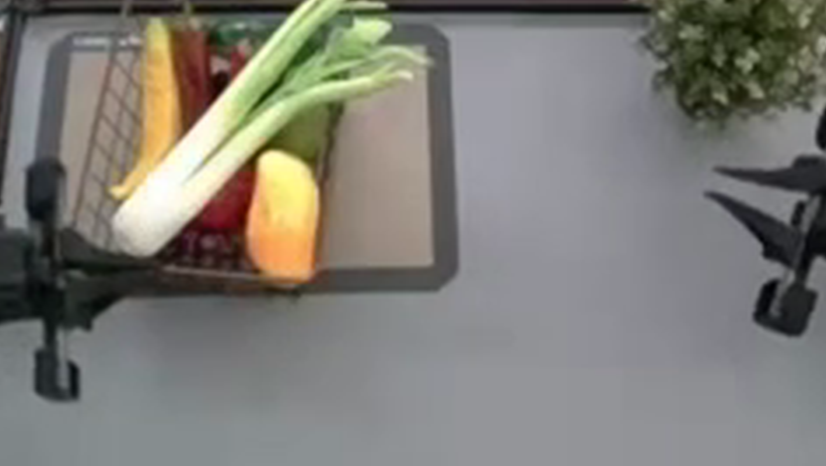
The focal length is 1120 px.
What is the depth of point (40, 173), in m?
0.882
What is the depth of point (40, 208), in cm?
87.3
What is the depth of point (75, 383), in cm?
88.8
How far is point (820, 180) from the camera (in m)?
0.865
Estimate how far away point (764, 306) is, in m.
0.910
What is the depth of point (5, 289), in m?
0.803
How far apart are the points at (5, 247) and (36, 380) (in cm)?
10.6
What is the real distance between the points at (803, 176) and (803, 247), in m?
0.057
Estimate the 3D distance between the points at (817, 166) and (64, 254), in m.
0.592
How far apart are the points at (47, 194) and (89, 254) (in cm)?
5.7
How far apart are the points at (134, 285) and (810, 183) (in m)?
0.534
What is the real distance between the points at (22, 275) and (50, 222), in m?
0.081
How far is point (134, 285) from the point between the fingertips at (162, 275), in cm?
2.4
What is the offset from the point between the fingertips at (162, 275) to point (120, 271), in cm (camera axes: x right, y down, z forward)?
-3.1, -0.4, -1.2
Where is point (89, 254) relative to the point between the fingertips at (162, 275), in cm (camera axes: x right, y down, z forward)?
-5.5, -1.8, -1.6
